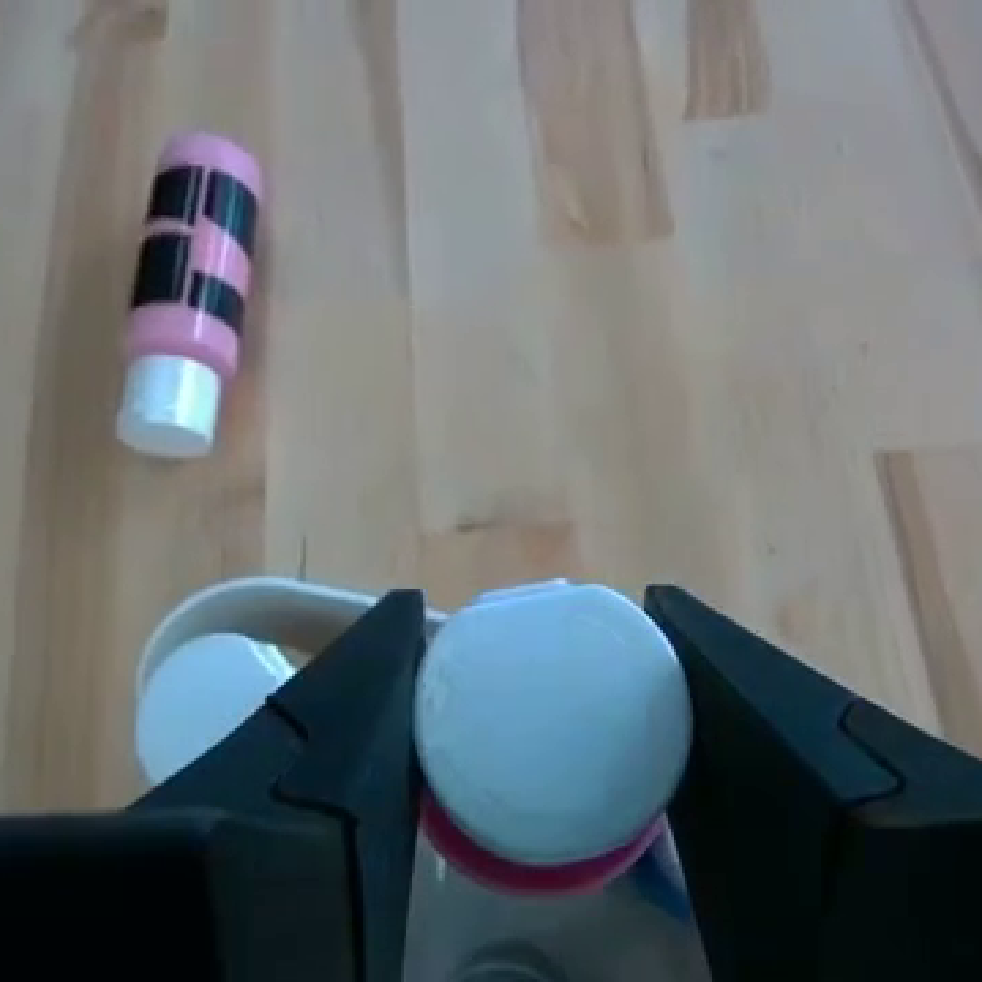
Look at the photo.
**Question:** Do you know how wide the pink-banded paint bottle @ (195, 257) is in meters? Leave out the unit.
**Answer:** 0.032

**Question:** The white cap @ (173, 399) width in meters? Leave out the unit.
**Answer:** 0.025

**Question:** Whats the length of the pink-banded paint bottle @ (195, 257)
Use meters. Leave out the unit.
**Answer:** 0.102

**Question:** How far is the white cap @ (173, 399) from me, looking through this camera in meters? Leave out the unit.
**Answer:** 0.248

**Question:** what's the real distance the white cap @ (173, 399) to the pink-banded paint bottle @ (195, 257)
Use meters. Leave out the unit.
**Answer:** 0.044

